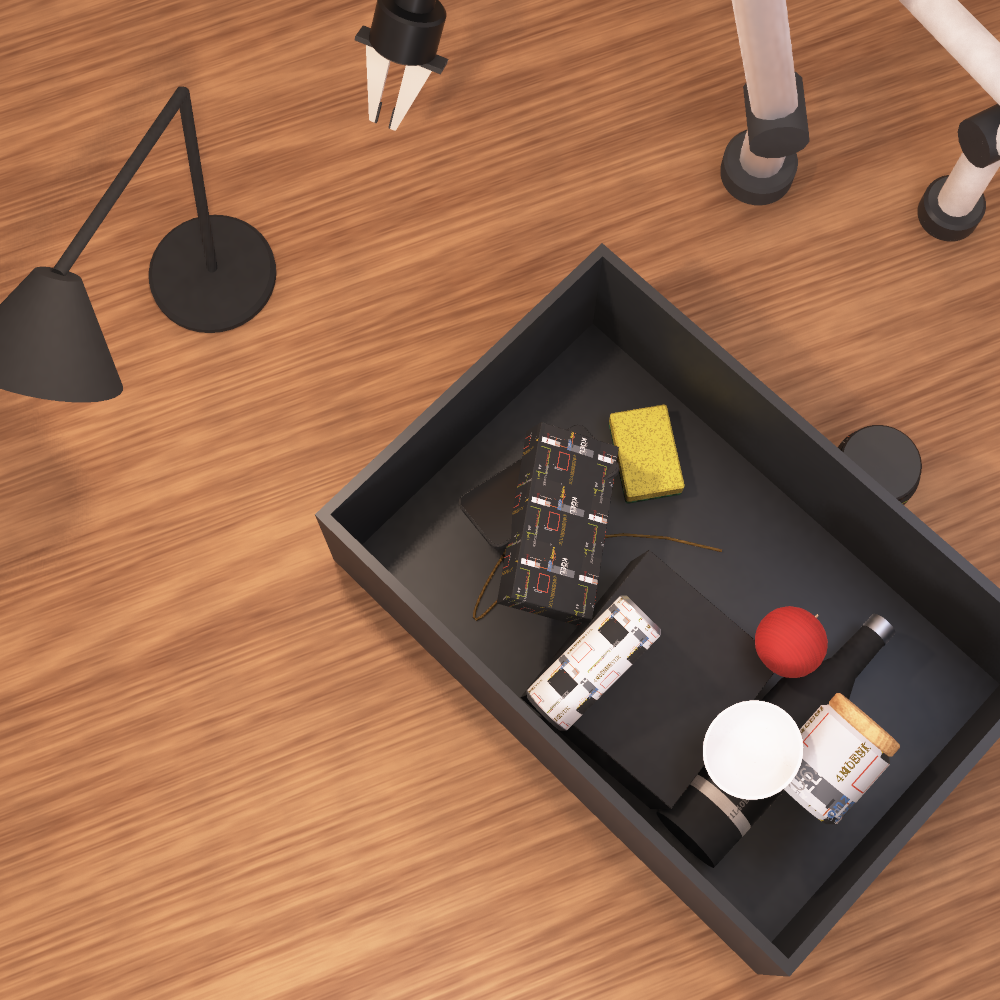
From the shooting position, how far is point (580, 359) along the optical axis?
1.646 metres

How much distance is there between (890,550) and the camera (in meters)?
1.498

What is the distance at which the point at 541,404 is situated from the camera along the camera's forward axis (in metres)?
1.630

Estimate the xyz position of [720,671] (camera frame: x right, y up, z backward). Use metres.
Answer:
(0.216, -0.168, -1.459)

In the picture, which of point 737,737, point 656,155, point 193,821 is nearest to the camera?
point 737,737

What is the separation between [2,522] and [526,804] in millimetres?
633

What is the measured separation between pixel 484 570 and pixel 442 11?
0.570m

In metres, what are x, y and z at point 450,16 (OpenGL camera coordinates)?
(-0.059, 0.577, -1.777)

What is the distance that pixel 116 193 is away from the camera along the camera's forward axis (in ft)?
4.386

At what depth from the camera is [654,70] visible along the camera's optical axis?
69.13 inches

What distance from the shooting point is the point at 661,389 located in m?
1.635

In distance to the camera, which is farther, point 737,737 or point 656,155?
point 656,155

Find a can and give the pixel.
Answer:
(593, 663)

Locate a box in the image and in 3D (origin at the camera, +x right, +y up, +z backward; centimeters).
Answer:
(558, 525), at (5.7, -2.5, -145.5)

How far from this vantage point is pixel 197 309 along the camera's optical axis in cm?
164.7

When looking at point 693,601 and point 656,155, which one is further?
point 656,155

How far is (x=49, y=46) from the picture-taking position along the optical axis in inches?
69.50

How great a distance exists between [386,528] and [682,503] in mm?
318

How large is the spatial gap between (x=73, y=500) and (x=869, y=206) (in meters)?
0.949
